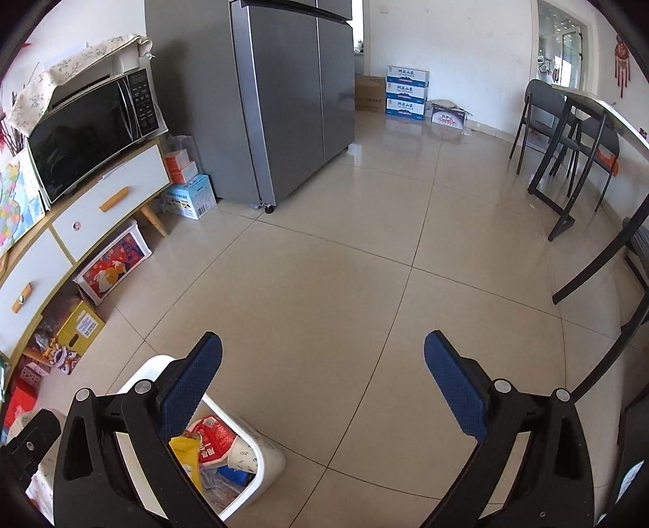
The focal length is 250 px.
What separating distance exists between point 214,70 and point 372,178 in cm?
83.1

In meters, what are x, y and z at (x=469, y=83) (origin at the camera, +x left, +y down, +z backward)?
(-1.474, -1.845, -1.720)

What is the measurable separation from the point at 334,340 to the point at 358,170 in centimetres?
90.3

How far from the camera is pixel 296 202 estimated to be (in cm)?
99.5

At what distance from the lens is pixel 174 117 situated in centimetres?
76.7

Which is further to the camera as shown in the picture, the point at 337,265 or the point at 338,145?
the point at 338,145

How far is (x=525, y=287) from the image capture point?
24.91 inches

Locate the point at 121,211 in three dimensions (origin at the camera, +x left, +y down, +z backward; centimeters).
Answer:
(69.9, -18.5, -63.6)

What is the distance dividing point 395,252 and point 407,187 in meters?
0.457

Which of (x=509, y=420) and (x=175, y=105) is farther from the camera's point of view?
(x=175, y=105)

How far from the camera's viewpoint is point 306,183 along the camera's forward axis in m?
1.101

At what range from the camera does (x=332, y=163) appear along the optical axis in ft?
4.099

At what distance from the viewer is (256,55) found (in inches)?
20.54

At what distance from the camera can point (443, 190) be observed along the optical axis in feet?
3.426

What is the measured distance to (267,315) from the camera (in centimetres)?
63.0

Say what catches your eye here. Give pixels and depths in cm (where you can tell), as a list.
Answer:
- yellow packet (185, 451): 29.5 cm
- table (568, 163)
- bin (260, 451): 20.0 cm

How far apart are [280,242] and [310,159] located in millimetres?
430

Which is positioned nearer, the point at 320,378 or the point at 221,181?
the point at 320,378
